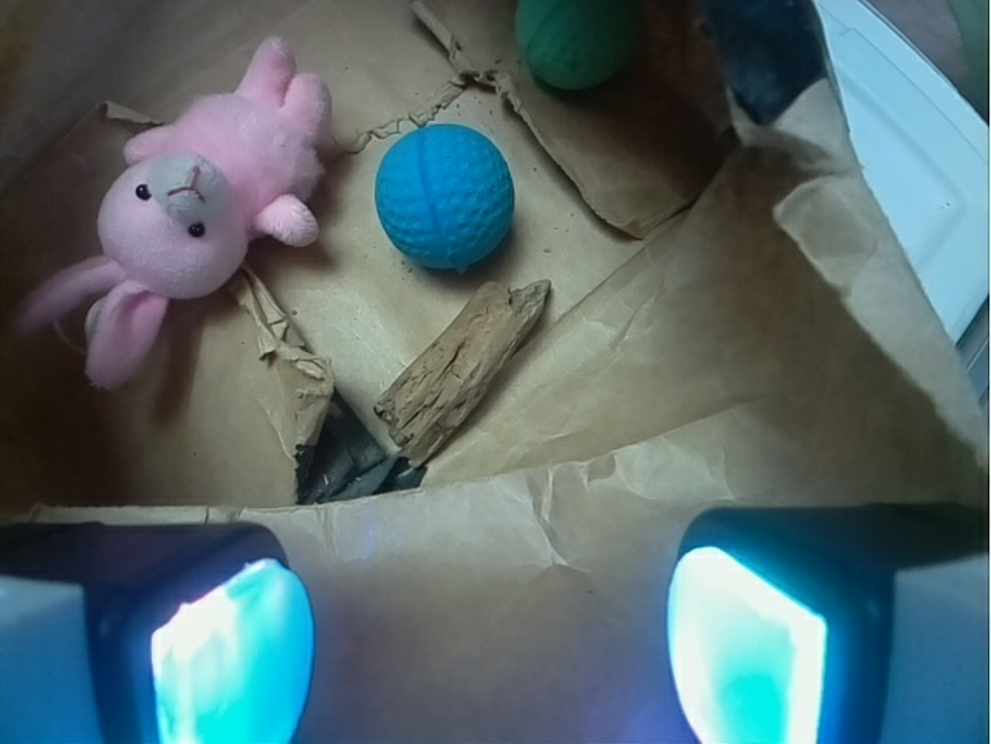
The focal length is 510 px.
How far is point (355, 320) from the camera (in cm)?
15.8
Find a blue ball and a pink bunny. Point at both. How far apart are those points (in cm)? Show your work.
Blue ball: pixel (445, 197), depth: about 13.5 cm
Pink bunny: pixel (219, 179), depth: about 12.8 cm
Offset in the image plane: about 5.8 cm
Depth offset = 13.5 - 12.8 = 0.7 cm
Total distance = sqrt(offset in the image plane^2 + depth offset^2) = sqrt(5.8^2 + 0.7^2) = 5.8 cm
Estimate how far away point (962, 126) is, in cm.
17.6
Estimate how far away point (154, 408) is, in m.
0.15
